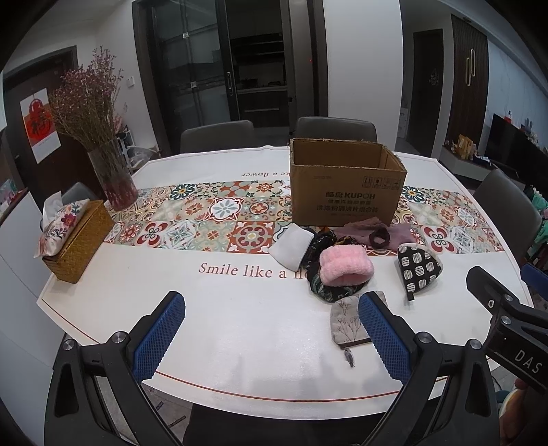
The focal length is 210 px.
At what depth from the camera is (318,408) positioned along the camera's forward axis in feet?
0.684

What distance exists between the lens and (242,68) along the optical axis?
9.652 feet

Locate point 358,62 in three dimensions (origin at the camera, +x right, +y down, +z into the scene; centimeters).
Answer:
(63.0, -123.6, 104.9)

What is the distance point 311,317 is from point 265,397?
14.7cm

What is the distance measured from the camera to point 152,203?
0.619 metres

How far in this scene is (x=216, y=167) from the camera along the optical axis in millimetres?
750

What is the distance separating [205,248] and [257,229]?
4.89 inches

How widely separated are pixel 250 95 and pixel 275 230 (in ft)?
11.494

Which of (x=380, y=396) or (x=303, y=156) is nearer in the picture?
(x=380, y=396)

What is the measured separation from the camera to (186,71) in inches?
51.77

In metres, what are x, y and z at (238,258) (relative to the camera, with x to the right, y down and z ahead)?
(-0.068, 0.050, 0.422)

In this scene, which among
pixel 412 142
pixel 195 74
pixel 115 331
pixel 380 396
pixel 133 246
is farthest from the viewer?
pixel 412 142

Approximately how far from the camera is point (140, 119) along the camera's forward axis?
154.0 cm

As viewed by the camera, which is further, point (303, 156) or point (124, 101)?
point (124, 101)

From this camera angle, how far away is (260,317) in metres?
0.325

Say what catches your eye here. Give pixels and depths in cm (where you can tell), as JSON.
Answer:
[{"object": "table", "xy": [240, 326], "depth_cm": 31.5}, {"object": "tissue box", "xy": [77, 237]}]

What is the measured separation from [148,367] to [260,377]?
9.58 inches

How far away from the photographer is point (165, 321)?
85 mm
